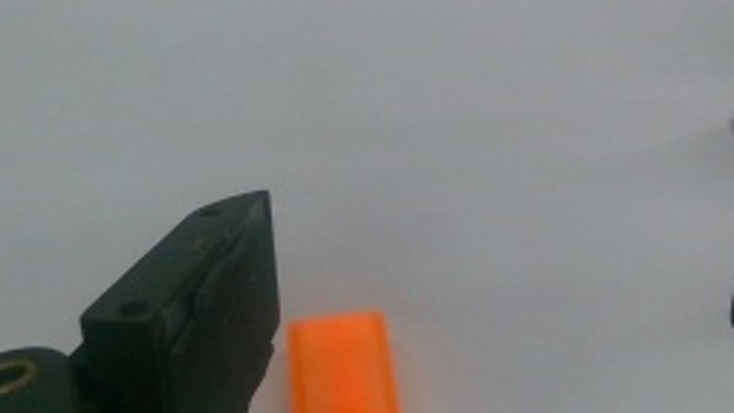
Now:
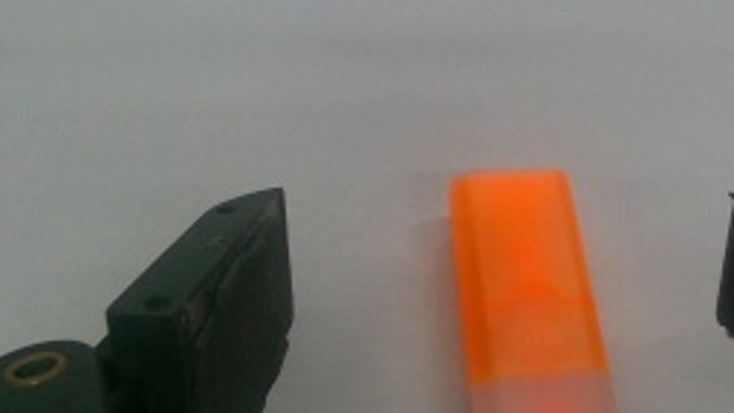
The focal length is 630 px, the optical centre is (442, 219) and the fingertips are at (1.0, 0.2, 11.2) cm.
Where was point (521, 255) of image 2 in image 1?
[339, 386]
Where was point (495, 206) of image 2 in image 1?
[320, 345]
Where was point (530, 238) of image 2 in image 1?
[348, 370]
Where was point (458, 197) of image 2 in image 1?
[291, 338]
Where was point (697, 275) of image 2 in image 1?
[505, 387]
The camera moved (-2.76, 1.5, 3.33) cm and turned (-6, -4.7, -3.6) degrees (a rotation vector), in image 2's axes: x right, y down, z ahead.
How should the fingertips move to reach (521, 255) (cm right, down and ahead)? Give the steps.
Match in image 1: (339, 386)
Lens distortion: small
Corrected for the turn = (339, 386) rotated by (6, 4.7, 3.6) degrees = (385, 311)
Disparity in x = 385 - 521 = -136 px
Pixels from centre = 385 - 442 = -57 px
Depth = (focal length * move right - pixels from centre * move ahead) / disparity = (630 * (-2.76) - (-57) * 3.33) / (-136) = (-1738.8 - (-189.81)) / (-136) = -1548.99 / (-136) = 11.4 cm
Right of the camera = (x - centre x) * depth / focal length = (521 - 442) * 11.4 / 630 = 1.4 cm
Down from the camera = (y - centre y) * depth / focal length = (255 - 219) * 11.4 / 630 = 0.7 cm
Offset = (right, down, depth) - fingertips = (1.4, 0.7, 11.4) - (1.0, 0.2, 11.2) = (0.4, 0.5, 0.2) cm
Is that point where the fingertips would close? yes
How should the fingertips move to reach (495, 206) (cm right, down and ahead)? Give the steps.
Match in image 1: (320, 345)
Lens distortion: small
Corrected for the turn = (320, 345) rotated by (6, 4.7, 3.6) degrees = (369, 270)
Disparity in x = 369 - 495 = -126 px
Pixels from centre = 369 - 442 = -73 px
Depth = (focal length * move right - pixels from centre * move ahead) / disparity = (630 * (-2.76) - (-73) * 3.33) / (-126) = (-1738.8 - (-243.09)) / (-126) = -1495.71 / (-126) = 11.9 cm
Right of the camera = (x - centre x) * depth / focal length = (495 - 442) * 11.9 / 630 = 1.0 cm
Down from the camera = (y - centre y) * depth / focal length = (206 - 219) * 11.9 / 630 = -0.2 cm
Offset = (right, down, depth) - fingertips = (1.0, -0.2, 11.9) - (1.0, 0.2, 11.2) = (0.0, -0.4, 0.7) cm
Is that point where the fingertips would close? maybe
